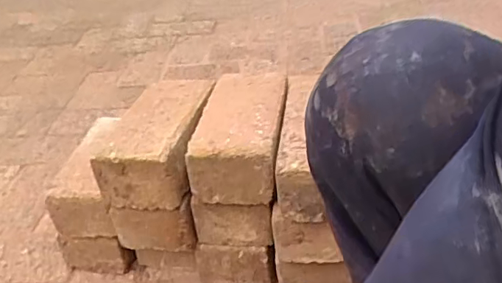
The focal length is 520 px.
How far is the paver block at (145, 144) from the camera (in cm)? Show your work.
Edges: (161, 81), (160, 209)
Physical size ≈ 17.6 cm
Size in pixels = √((161 − 160)² + (209 − 81)²) = 128 px
Distance = focal length × physical size ÷ size in pixels = 520 × 17.6 ÷ 128 = 71.5 cm
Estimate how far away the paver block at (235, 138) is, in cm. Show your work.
Edges: (240, 73), (224, 204)
Physical size ≈ 17.7 cm
Size in pixels = √((240 − 224)² + (204 − 73)²) = 132 px
Distance = focal length × physical size ÷ size in pixels = 520 × 17.7 ÷ 132 = 69.7 cm
